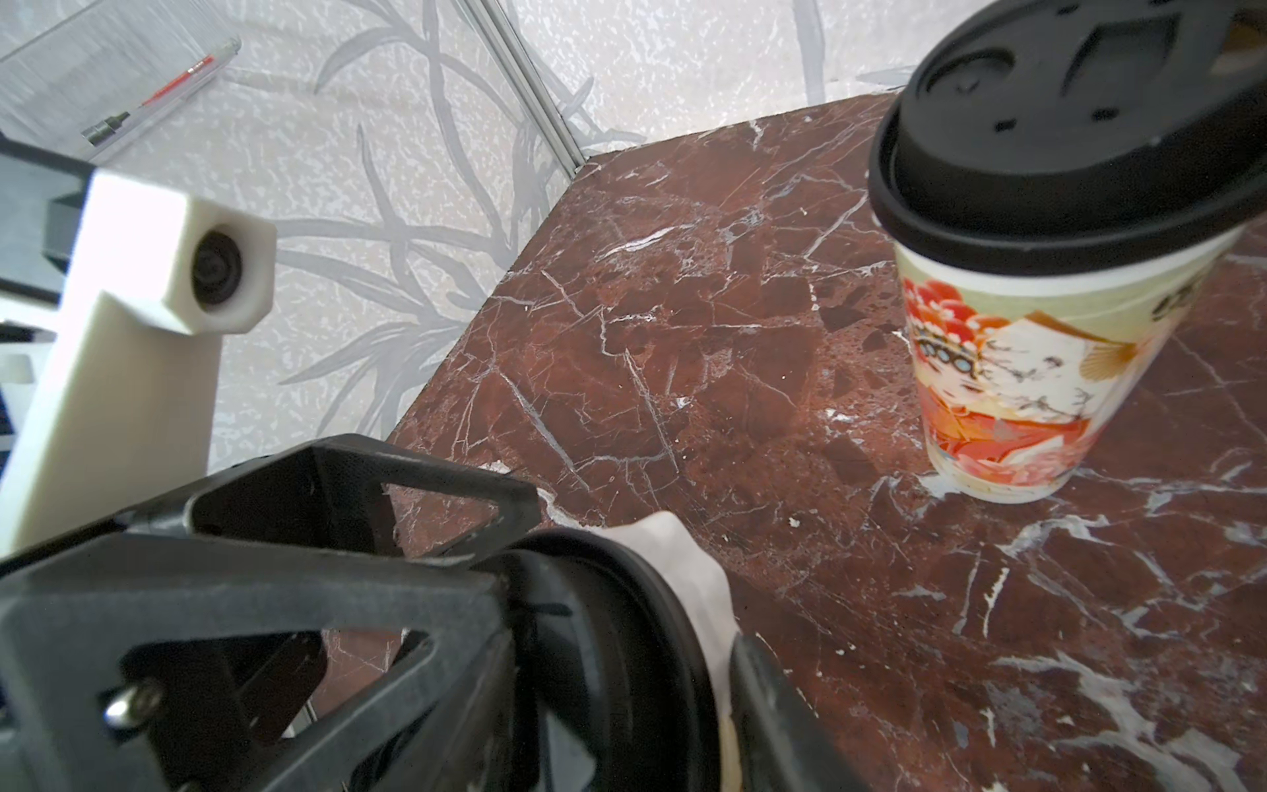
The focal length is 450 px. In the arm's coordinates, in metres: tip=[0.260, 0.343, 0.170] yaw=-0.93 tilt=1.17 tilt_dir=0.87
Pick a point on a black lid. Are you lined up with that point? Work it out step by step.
Black lid: at (618, 618)
Where the gripper would land if lowered vertically: (621, 653)
Offset right in the image ≈ 0.001 m
Offset up in the image ≈ 0.005 m
Image right, in the arm's axes = (cos(yaw), sin(yaw)) = (cos(-0.93), sin(-0.93)) = (0.598, -0.802)
Image up, in the arm's axes = (-sin(yaw), cos(yaw)) = (0.802, 0.598)
Move = offset right * image right + offset up * image up = 0.001 * (0.598, -0.802) + 0.005 * (0.802, 0.598) = (0.005, 0.002) m
Target = tip + move = (0.260, 0.343) + (0.005, 0.002) = (0.265, 0.345) m
Distance to move = sqrt(0.005^2 + 0.002^2) = 0.005 m
Lined up (within 0.02 m)? 0.005 < 0.02, so yes
